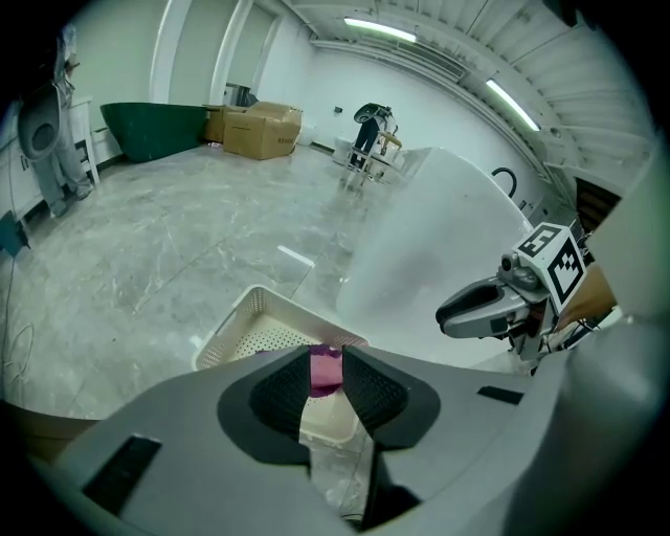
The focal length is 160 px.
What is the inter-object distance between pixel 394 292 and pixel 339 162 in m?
3.21

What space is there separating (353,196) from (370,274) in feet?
4.62

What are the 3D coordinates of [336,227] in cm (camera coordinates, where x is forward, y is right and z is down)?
(102.7, 2.0, -26.6)

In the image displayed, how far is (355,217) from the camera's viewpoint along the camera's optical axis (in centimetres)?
125.2

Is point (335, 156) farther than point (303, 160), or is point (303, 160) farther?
point (335, 156)

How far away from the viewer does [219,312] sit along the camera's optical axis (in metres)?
0.45

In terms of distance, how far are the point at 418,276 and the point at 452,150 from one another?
14.976 ft

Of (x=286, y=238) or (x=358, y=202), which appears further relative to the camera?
(x=358, y=202)

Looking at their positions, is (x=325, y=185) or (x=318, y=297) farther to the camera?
(x=325, y=185)

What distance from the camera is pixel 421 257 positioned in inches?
14.46

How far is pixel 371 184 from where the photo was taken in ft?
7.74

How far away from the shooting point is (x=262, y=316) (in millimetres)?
484

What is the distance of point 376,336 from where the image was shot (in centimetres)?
55.8

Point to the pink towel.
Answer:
(327,376)

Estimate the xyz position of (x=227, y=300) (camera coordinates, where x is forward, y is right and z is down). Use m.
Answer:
(0.480, -0.364, 0.115)

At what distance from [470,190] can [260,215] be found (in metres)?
0.94

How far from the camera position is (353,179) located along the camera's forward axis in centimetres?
215.4

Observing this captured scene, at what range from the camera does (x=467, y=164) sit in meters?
0.22
